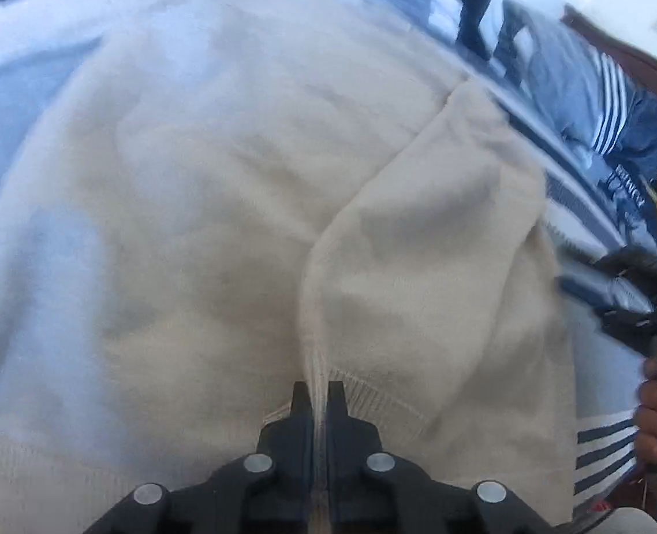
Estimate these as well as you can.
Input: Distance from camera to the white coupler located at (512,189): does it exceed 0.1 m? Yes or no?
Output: no white coupler visible
Input: Find a cream sweater. Give the pixel, then the depth in metres.
Output: (185,236), 0.177 m
Input: i need the depth for pixel (568,197)
Output: ~0.581 m
Input: How far is pixel (135,23) from me, looking through this camera?
Output: ~0.246 m
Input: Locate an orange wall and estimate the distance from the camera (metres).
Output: no orange wall in view
